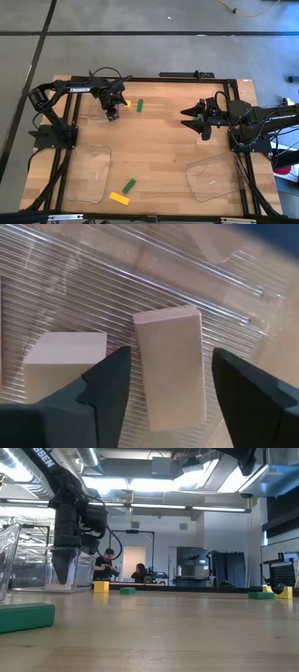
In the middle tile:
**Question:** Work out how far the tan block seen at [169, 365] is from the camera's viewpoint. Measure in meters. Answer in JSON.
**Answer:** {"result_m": 0.11}

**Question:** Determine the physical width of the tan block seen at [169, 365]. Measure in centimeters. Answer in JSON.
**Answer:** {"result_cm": 3}

